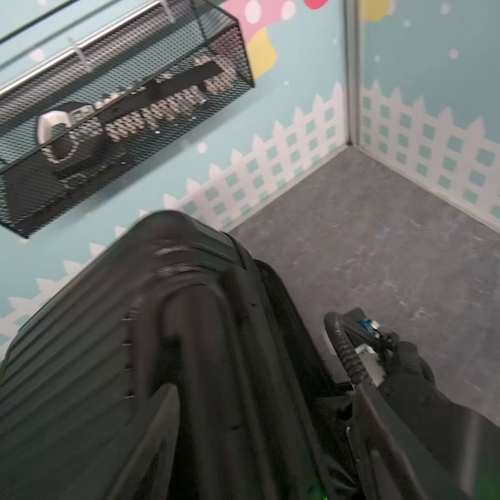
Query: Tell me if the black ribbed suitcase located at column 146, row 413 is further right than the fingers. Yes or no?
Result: no
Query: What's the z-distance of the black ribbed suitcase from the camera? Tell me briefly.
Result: Depth: 7.7 cm.
